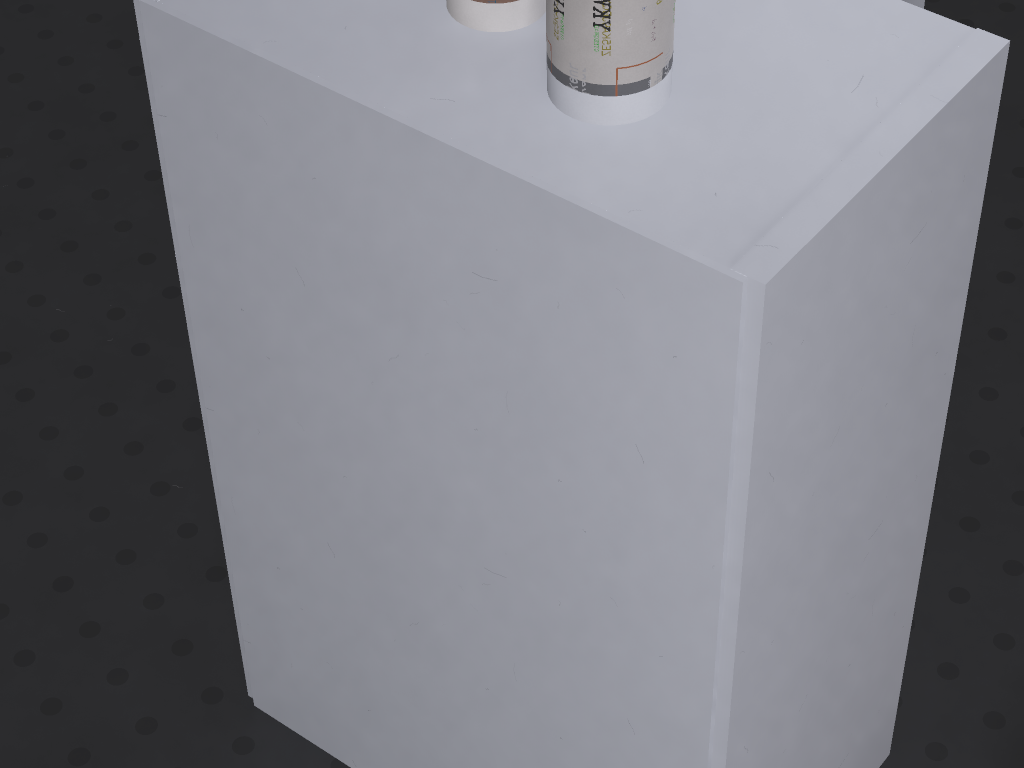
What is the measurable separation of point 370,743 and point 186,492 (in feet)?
0.901

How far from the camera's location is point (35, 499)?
1477mm

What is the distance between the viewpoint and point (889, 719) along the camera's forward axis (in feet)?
4.206

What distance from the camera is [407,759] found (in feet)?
4.147

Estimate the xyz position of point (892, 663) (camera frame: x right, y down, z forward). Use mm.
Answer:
(212, 156, 1235)

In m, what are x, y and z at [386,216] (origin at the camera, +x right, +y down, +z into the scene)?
(-0.055, -0.073, 0.969)

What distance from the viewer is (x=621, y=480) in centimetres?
97.4

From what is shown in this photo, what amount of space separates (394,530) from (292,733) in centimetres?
26.3

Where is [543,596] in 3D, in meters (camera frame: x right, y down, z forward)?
(0.015, 0.103, 1.071)

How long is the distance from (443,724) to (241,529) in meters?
0.155

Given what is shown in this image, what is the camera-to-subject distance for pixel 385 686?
4.031 feet

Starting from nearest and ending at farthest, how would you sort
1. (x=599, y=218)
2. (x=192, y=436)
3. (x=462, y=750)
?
(x=599, y=218) → (x=462, y=750) → (x=192, y=436)

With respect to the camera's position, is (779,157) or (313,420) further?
(313,420)

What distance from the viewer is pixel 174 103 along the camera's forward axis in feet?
3.350

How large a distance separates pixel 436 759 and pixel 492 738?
6.7 centimetres

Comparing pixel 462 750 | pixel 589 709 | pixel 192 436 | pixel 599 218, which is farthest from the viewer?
pixel 192 436

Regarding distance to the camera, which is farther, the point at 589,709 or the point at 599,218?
the point at 589,709

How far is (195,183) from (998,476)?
65.6 cm

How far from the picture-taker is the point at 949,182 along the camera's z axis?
969 mm

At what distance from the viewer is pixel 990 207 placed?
1673mm

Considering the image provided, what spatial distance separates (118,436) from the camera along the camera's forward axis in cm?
151.7

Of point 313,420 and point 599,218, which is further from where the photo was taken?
point 313,420

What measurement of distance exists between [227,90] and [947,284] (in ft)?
1.121
